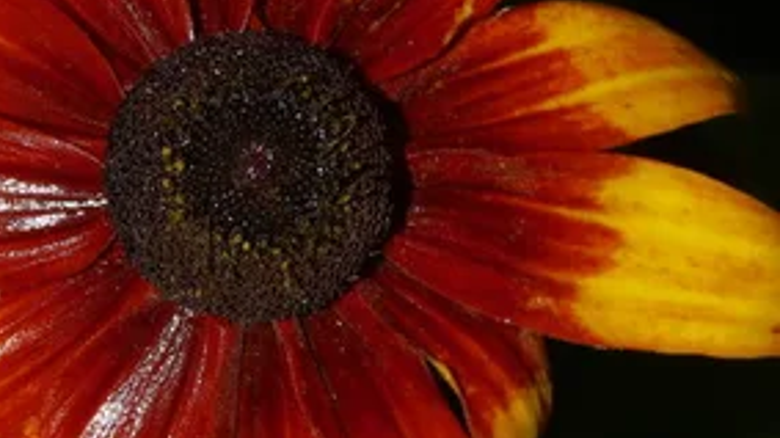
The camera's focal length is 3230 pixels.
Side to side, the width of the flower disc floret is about 0.8 in.
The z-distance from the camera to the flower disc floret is 8.6 in.
